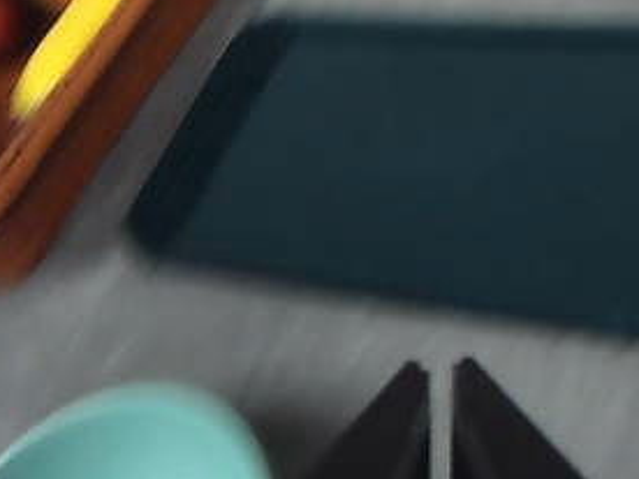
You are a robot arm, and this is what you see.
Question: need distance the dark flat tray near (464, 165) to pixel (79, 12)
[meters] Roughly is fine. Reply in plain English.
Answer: distance from the dark flat tray near (464, 165) to pixel (79, 12) is roughly 0.22 meters

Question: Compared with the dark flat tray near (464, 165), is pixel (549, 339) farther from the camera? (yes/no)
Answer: No

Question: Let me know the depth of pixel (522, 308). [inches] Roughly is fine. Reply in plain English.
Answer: Pixel (522, 308) sits 16 inches from the camera.

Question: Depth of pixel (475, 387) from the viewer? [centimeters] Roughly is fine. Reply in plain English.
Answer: Pixel (475, 387) has a depth from the camera of 11 centimeters.

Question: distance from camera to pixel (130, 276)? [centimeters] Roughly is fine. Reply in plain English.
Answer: From the viewpoint of this photo, pixel (130, 276) is 49 centimeters away.

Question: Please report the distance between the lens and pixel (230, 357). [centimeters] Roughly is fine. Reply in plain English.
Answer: The camera sees pixel (230, 357) at a depth of 44 centimeters.

